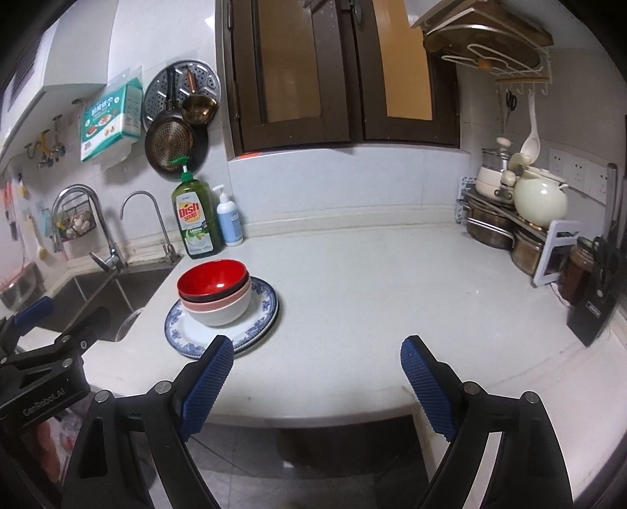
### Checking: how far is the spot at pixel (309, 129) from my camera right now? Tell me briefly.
Roughly 55.7 centimetres.

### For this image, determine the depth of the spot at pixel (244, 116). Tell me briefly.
Depth: 57.7 centimetres.

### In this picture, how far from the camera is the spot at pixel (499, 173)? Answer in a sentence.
That's 46.7 centimetres.

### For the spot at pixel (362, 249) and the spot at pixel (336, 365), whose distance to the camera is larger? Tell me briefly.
The spot at pixel (362, 249), I'd say.

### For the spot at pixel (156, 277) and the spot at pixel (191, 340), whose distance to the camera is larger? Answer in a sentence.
The more distant is the spot at pixel (156, 277).

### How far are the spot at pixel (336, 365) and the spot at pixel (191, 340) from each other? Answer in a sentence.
They're about 22.9 centimetres apart.

